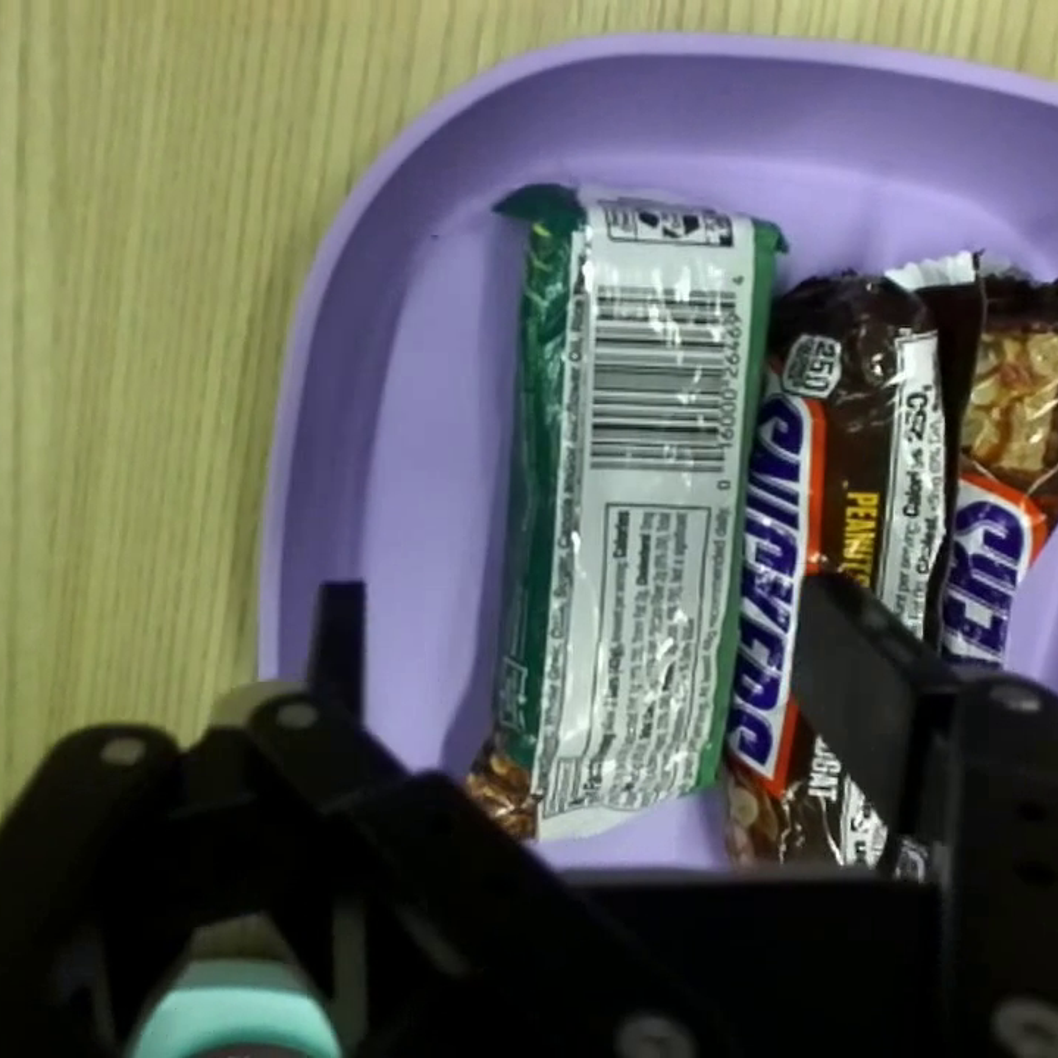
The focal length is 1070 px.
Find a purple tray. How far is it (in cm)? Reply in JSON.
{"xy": [910, 156], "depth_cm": 20.3}
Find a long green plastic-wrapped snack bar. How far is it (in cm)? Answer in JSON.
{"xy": [648, 269], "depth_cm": 18.7}
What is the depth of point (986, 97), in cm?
18.4
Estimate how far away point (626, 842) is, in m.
0.235
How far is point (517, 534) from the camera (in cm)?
20.4
